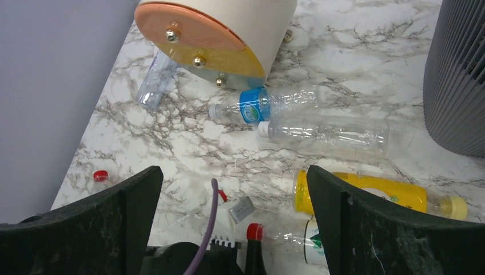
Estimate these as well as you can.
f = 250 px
**Question:** Sweeping the white cap near (x=263, y=125) away from the yellow bottle near (x=408, y=195) means moving it which way in the image, right or left?
**Answer:** Left.

**Question:** Slicing the image top to bottom at a point between the white cap near (x=263, y=125) and the yellow bottle near (x=408, y=195), would the white cap near (x=263, y=125) be in the left or right half?
**Answer:** Left.

